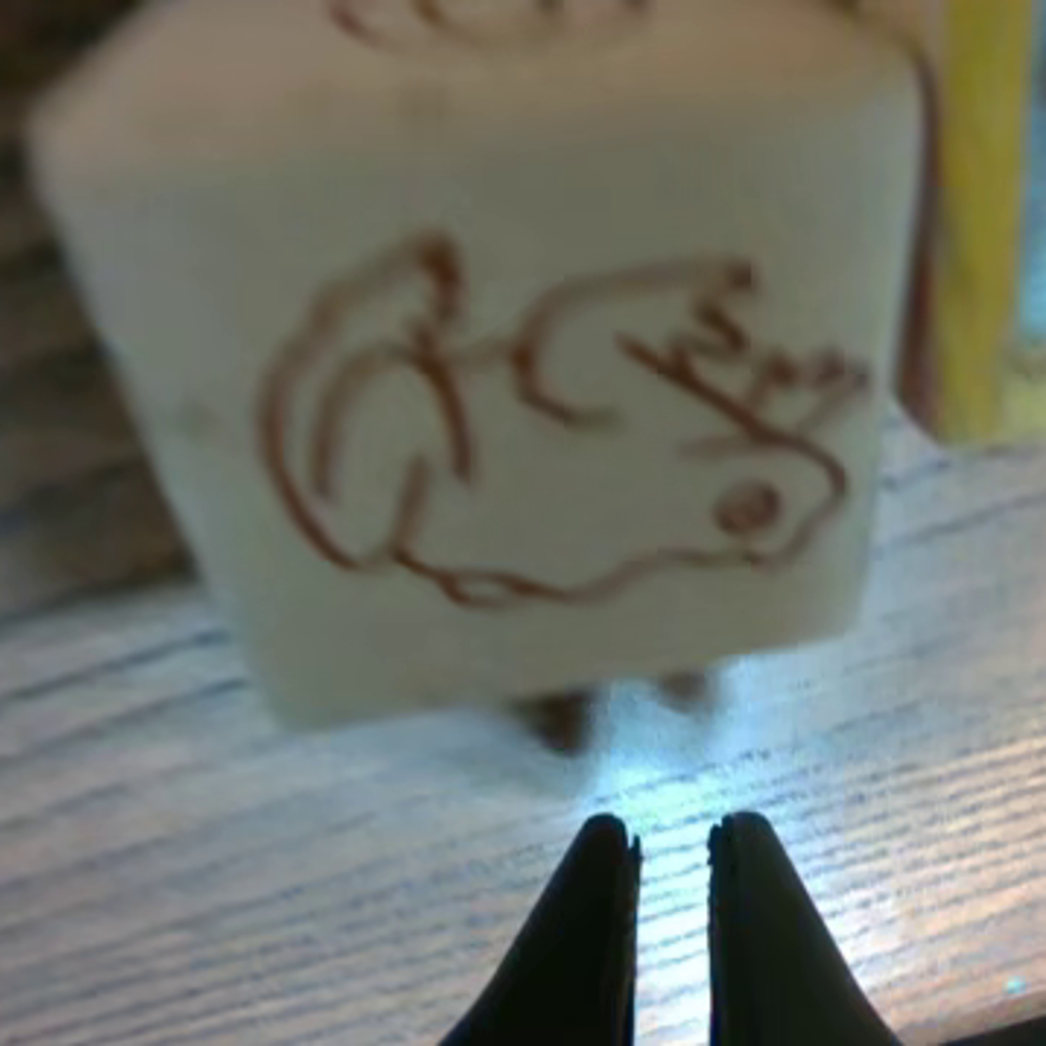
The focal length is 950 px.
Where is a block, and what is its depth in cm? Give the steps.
Location: (492, 243)
Edges: (118, 362), (889, 362)
Span in the image = 889 − 118 = 771 px
True span ≈ 3.1 cm
Depth = focal length × true span / span in the image = 950 × 3.1 / 771 = 3.8 cm
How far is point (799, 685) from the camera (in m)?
0.098
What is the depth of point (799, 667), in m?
0.096
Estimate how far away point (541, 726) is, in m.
0.094
